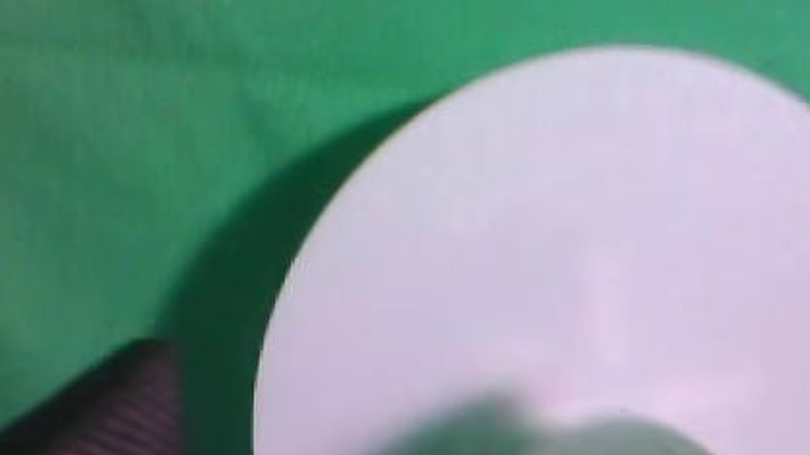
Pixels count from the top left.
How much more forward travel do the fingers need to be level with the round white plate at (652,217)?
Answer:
5.0 cm in the pointing direction.
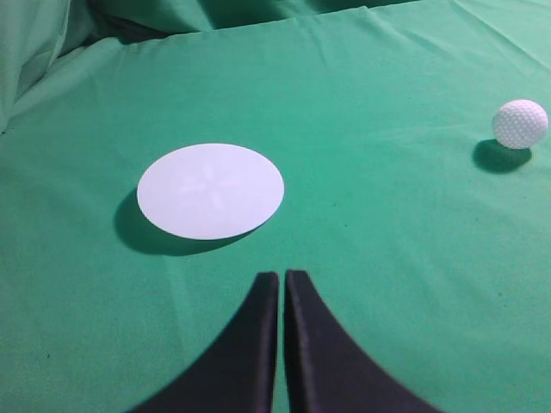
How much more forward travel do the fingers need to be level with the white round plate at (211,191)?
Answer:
21.8 cm in the pointing direction.
